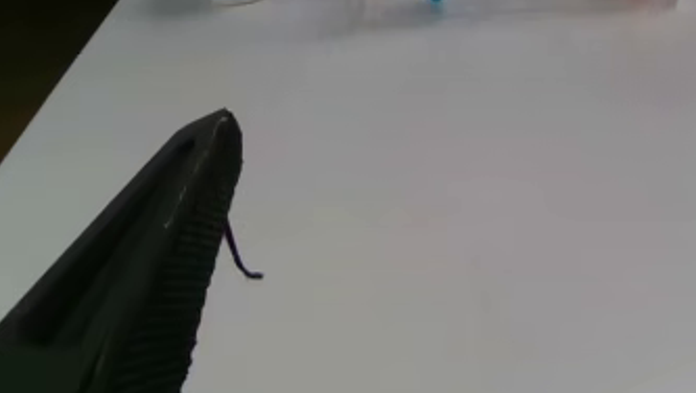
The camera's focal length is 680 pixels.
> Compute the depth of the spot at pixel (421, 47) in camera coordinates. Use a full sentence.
Looking through the camera, the spot at pixel (421, 47) is about 455 mm away.
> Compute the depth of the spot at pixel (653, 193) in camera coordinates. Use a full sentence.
Looking through the camera, the spot at pixel (653, 193) is about 323 mm away.
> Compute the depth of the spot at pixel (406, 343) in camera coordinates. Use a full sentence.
Looking through the camera, the spot at pixel (406, 343) is about 287 mm away.
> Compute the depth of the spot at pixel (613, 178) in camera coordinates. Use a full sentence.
Looking through the camera, the spot at pixel (613, 178) is about 335 mm away.
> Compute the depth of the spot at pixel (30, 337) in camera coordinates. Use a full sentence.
Looking through the camera, the spot at pixel (30, 337) is about 76 mm away.
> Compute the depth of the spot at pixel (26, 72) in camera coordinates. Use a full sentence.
Looking through the camera, the spot at pixel (26, 72) is about 2133 mm away.
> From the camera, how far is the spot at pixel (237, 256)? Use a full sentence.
The range from the camera to the spot at pixel (237, 256) is 340 mm.
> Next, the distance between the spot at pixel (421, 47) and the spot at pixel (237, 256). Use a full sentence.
The spot at pixel (421, 47) and the spot at pixel (237, 256) sit about 202 mm from each other.
